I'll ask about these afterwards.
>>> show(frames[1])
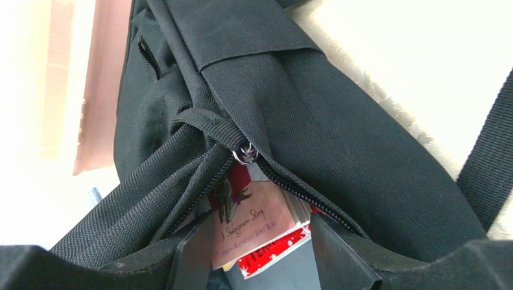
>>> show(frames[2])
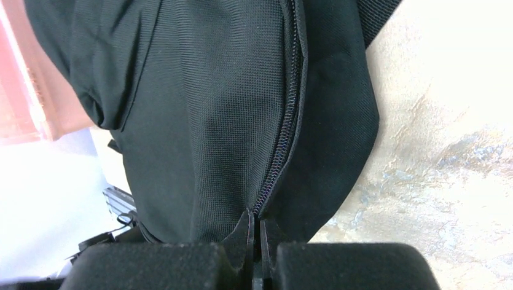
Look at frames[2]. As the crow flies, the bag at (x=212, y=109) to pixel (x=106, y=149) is 62.0 centimeters.
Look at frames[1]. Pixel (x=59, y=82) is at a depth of 34.9 centimeters.
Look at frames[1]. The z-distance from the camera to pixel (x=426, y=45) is 17.9 centimeters.
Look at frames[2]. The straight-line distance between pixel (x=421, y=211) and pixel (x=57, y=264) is 87.4 centimeters.
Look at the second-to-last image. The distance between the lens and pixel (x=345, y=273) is 7.3 centimeters.
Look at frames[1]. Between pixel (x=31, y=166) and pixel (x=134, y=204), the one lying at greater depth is pixel (x=31, y=166).
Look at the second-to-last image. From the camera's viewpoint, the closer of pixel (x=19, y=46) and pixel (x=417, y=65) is pixel (x=417, y=65).
